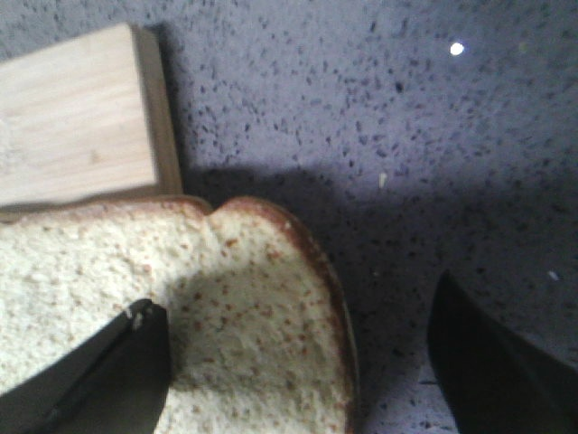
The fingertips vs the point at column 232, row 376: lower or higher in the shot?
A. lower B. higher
B. higher
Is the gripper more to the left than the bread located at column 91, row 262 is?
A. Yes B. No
B. No
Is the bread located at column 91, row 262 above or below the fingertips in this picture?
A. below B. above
B. above
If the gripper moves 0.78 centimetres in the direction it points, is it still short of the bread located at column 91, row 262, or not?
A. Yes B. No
A. Yes
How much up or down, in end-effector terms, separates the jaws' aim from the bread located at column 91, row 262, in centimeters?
1.0 centimetres up
